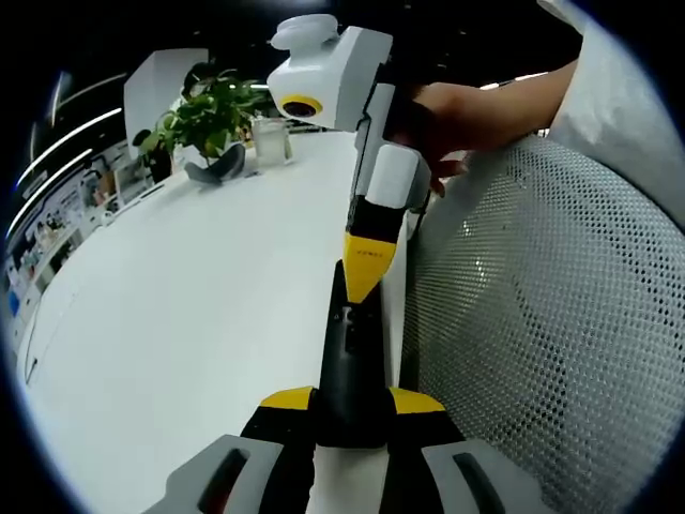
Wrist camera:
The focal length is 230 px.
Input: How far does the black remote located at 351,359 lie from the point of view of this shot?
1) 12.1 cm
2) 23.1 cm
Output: 1)
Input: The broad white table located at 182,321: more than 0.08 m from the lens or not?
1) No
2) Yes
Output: 2)
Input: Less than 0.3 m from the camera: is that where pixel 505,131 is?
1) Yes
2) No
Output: 1)
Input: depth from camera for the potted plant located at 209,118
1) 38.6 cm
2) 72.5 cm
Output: 1)
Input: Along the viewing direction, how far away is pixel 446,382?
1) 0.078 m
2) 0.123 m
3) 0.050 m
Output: 2)
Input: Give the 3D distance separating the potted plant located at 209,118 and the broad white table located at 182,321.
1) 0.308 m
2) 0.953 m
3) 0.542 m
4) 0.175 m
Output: 3)
